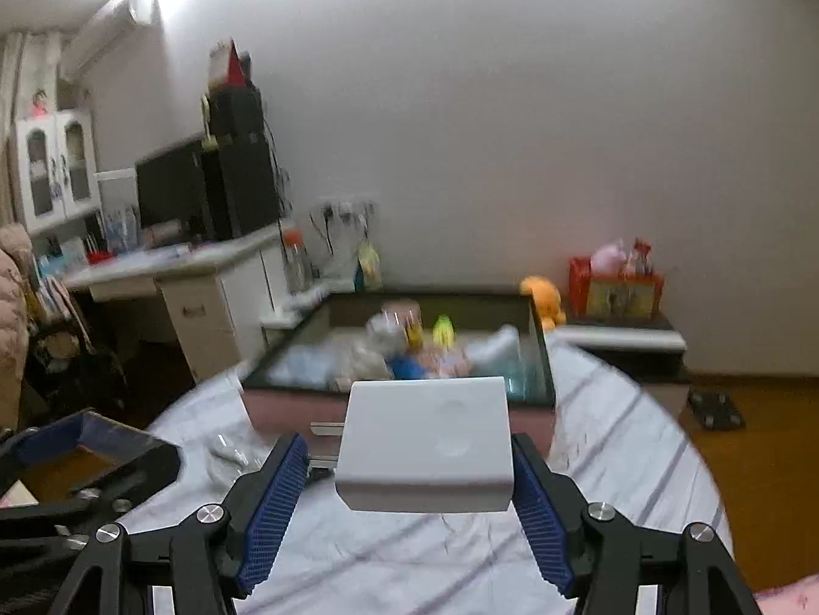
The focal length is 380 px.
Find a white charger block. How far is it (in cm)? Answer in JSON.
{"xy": [425, 445], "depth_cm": 10.0}
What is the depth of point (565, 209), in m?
1.204
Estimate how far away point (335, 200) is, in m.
1.386
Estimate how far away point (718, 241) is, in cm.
106.6
